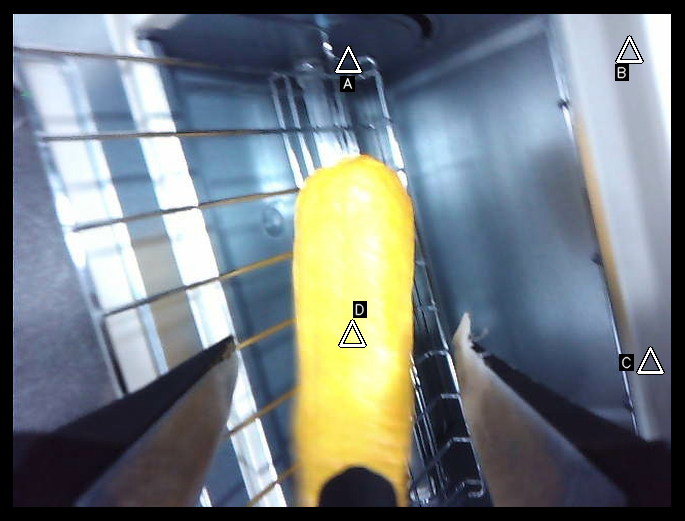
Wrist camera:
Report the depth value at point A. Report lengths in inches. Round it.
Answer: 10
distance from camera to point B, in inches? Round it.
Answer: 4
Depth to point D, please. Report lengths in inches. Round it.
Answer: 5
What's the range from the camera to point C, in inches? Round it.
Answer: 4
